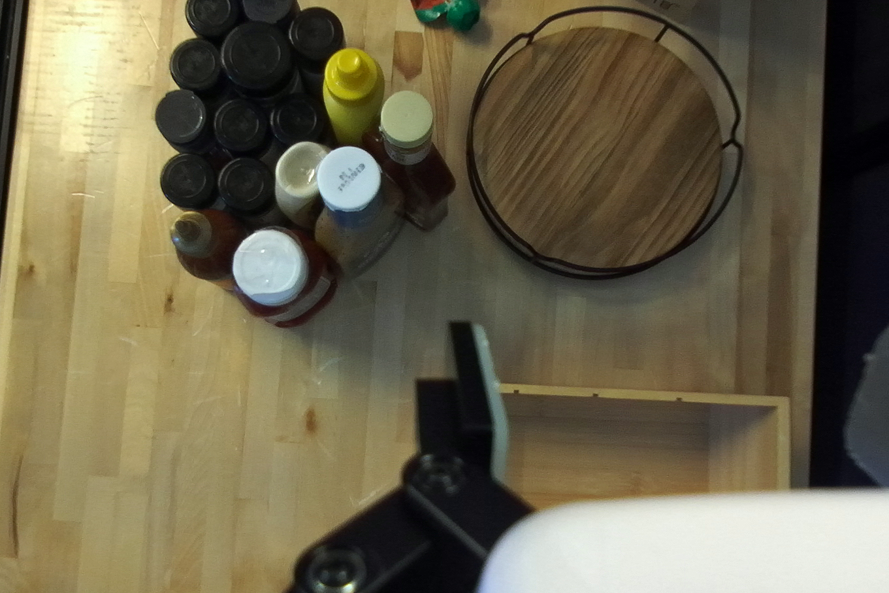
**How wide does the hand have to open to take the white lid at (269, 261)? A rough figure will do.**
5 centimetres

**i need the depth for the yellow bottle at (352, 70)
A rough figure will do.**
50 centimetres

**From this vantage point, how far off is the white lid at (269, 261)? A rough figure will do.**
49 centimetres

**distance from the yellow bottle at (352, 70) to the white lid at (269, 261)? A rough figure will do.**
15 centimetres

